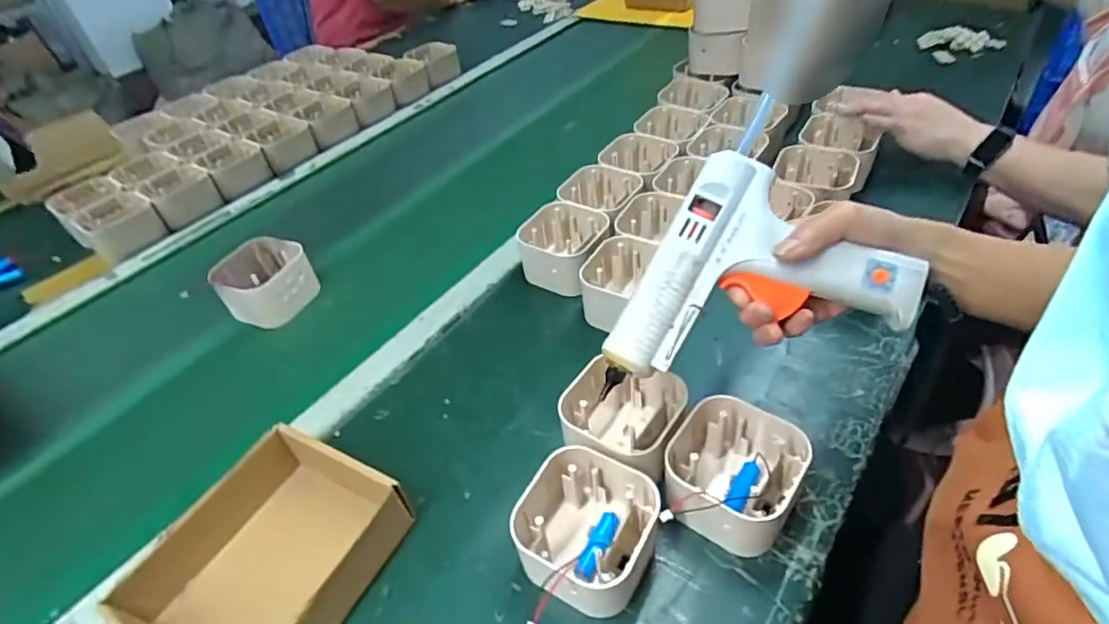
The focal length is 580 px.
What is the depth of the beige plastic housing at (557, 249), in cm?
65.6
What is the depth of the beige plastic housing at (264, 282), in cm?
69.3
